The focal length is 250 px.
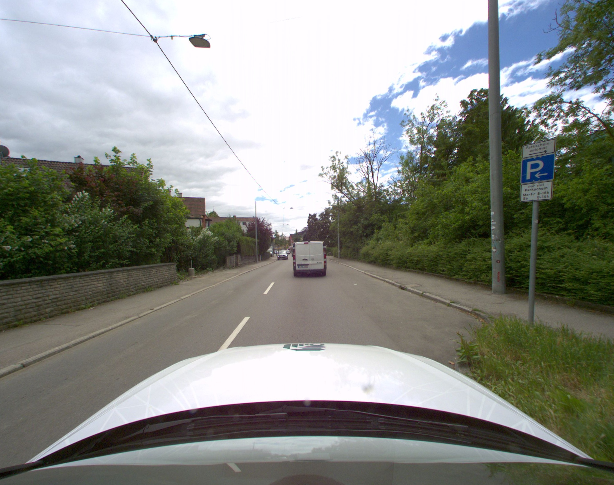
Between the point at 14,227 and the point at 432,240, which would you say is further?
the point at 432,240

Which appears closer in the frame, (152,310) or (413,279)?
(152,310)

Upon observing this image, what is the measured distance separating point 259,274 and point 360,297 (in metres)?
10.1

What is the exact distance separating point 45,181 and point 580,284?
540 inches

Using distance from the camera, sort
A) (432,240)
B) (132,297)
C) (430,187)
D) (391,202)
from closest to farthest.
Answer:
1. (132,297)
2. (432,240)
3. (430,187)
4. (391,202)

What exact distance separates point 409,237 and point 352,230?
10.5 metres

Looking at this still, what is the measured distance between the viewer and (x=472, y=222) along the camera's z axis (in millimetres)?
11168

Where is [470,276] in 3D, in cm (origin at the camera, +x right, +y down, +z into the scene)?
(589, 124, 920)

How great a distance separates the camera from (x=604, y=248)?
5.80m

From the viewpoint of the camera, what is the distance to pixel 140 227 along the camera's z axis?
36.1 feet

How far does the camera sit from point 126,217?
32.3 ft

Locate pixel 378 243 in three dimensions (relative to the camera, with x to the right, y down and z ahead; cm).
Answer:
(554, 11, 1962)

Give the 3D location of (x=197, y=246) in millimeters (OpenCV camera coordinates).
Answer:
(-8356, 295, 18875)

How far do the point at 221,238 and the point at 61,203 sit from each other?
13924 millimetres

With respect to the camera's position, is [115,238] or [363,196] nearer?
[115,238]

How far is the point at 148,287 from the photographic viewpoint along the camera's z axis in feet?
31.4

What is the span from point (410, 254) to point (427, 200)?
9.76ft

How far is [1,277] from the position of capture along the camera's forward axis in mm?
5703

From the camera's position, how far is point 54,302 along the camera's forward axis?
5.80 meters

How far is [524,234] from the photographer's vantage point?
7399 millimetres

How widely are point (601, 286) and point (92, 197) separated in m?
15.0

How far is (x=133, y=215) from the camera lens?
993 centimetres

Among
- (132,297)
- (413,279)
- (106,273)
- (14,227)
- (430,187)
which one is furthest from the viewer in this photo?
(430,187)
